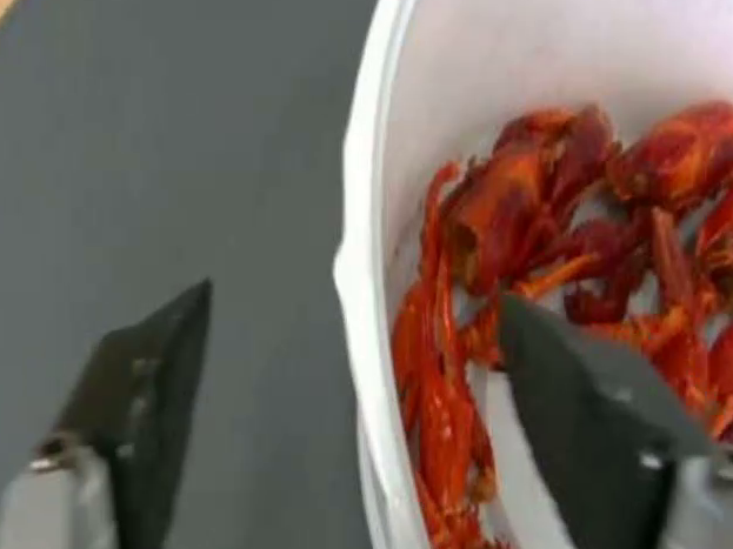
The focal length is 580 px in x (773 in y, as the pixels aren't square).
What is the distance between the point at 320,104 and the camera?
225 millimetres

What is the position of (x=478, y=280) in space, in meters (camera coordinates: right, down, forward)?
(0.034, 0.002, 0.181)

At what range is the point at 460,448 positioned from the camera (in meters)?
0.163

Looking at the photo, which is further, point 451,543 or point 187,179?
point 187,179

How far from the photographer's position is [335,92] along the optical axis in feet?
0.749

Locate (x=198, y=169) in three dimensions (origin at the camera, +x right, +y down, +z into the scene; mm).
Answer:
(-62, -29, 205)

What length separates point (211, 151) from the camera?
8.22 inches

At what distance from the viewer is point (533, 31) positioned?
0.189m

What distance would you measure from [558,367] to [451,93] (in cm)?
8.7

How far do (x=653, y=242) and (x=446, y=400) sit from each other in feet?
0.276

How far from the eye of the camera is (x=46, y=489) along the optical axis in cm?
6.7

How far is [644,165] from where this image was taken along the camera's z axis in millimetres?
199

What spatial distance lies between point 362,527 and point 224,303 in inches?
2.85

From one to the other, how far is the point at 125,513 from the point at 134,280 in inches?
4.73

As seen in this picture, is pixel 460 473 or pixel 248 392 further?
pixel 248 392

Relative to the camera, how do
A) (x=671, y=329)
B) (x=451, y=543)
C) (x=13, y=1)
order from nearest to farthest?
(x=451, y=543), (x=671, y=329), (x=13, y=1)

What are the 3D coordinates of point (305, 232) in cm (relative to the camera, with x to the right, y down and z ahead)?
(-2.2, -1.1, 20.6)

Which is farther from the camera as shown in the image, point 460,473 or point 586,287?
point 586,287

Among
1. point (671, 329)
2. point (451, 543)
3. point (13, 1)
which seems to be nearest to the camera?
point (451, 543)

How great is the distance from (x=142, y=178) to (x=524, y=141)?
132 millimetres

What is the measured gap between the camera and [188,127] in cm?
21.0

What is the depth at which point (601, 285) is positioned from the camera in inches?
7.70

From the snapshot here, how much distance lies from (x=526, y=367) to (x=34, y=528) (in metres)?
0.092
